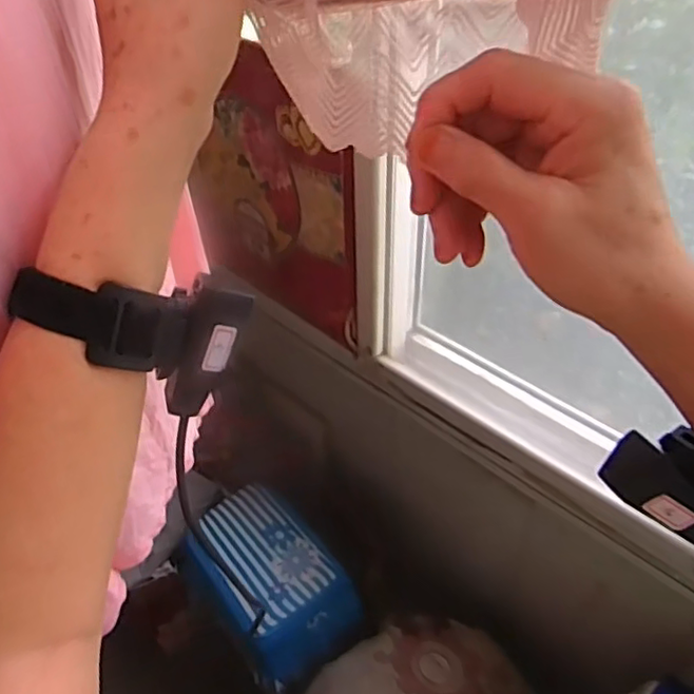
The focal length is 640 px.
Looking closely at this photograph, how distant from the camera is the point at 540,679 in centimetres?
113.4

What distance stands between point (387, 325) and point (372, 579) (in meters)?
0.668

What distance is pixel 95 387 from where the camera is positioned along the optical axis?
267 millimetres

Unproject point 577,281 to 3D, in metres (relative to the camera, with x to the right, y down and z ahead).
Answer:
(0.092, -0.025, 0.269)

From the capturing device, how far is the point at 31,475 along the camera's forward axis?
252 mm

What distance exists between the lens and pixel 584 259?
0.861 ft

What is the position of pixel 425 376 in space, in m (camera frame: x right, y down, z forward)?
(0.123, 0.049, 1.028)

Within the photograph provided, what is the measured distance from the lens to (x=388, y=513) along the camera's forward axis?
1350mm

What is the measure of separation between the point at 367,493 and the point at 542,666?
46.7cm

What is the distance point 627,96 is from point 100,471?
257 millimetres

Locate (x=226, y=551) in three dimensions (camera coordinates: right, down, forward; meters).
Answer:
(-0.236, 0.399, 1.199)

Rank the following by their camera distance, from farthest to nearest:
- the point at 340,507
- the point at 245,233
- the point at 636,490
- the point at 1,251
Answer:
1. the point at 340,507
2. the point at 245,233
3. the point at 636,490
4. the point at 1,251

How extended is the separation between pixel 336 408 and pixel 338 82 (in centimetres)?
104.4

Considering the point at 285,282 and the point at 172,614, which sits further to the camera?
the point at 172,614

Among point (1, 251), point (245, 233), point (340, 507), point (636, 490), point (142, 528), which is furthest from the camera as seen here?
point (340, 507)

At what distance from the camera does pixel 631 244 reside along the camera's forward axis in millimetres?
257

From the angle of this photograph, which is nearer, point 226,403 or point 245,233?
point 245,233

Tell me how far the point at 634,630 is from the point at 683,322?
0.840m

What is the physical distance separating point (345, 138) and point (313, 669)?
113.7 cm

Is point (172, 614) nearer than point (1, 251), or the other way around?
point (1, 251)

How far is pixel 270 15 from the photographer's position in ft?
1.033

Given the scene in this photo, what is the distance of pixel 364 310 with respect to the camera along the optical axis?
981 millimetres

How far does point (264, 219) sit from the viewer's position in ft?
3.425
